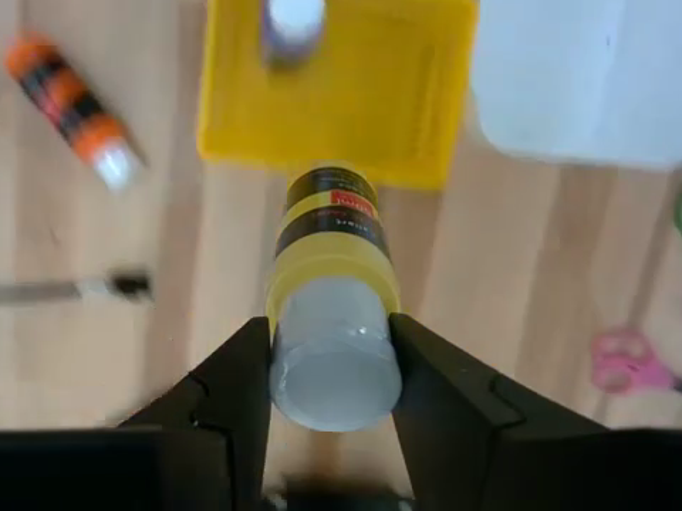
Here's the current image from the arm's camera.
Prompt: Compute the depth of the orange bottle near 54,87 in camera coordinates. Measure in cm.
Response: 27.8 centimetres.

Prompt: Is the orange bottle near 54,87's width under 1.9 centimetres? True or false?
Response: False.

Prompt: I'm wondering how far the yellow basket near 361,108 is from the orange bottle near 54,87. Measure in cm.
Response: 19.9 centimetres.

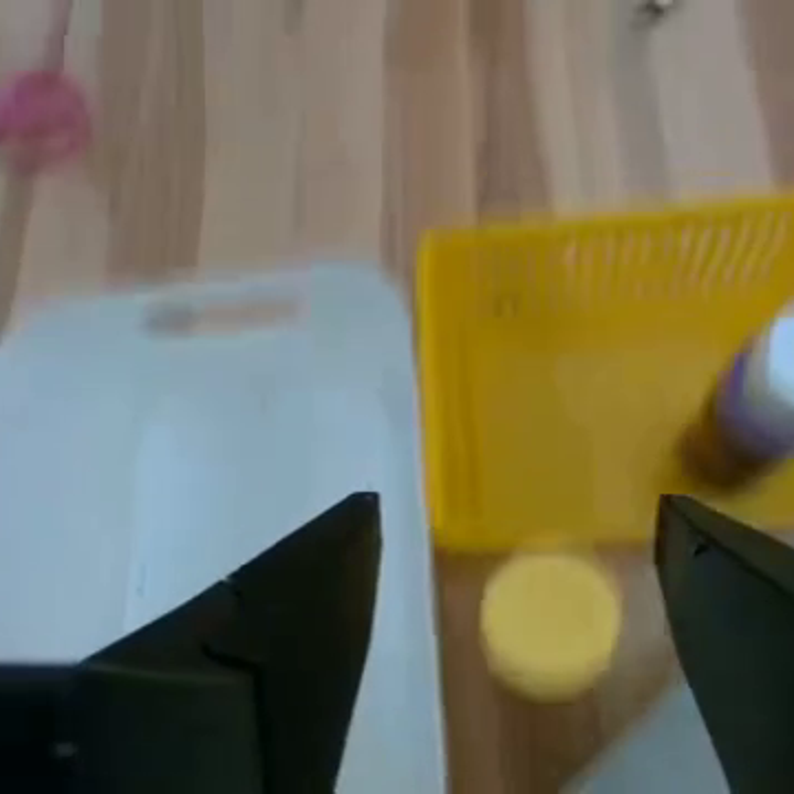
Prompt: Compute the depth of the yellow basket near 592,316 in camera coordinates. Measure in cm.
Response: 29.4 centimetres.

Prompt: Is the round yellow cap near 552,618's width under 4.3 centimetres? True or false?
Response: True.

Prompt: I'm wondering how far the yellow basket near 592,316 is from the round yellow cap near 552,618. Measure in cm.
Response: 15.6 centimetres.

